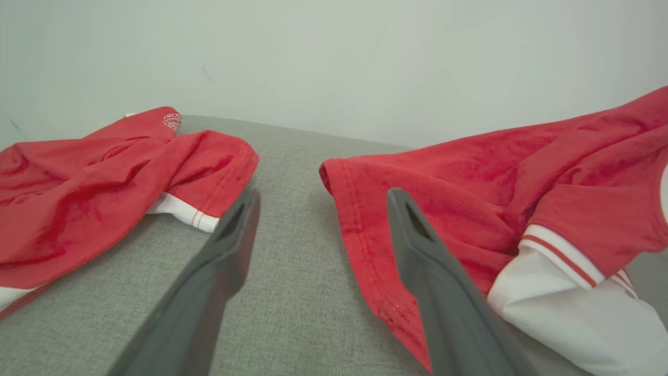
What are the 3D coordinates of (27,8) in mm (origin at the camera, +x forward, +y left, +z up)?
(514, 564, 329)

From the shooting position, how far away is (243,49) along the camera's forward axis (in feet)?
1.806

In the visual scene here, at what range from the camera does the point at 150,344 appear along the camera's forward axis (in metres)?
0.059

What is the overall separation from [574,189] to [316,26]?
46.3 centimetres

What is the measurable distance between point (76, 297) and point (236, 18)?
493 mm

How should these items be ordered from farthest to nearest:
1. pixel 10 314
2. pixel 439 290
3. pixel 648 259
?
pixel 648 259, pixel 10 314, pixel 439 290

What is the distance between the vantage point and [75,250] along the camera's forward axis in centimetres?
19.9

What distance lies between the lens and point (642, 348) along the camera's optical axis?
0.637 feet

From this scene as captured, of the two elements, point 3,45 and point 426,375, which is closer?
point 426,375

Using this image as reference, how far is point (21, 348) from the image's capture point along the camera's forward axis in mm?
162

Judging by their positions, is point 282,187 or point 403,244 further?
point 282,187

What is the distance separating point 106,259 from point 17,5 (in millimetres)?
648

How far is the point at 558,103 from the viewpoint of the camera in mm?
591

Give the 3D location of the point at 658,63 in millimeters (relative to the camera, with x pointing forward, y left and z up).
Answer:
(548, -572, 218)

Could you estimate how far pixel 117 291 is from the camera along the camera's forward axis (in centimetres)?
19.6

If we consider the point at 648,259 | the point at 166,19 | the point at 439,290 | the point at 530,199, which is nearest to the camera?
the point at 439,290

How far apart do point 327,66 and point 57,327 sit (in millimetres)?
513

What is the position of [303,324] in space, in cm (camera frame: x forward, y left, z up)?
(19.8, 1.9, -8.2)

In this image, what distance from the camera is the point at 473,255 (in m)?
0.219

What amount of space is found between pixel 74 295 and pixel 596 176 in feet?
1.108

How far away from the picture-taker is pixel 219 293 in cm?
7.7

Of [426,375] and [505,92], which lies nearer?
[426,375]

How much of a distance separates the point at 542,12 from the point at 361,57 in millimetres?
304
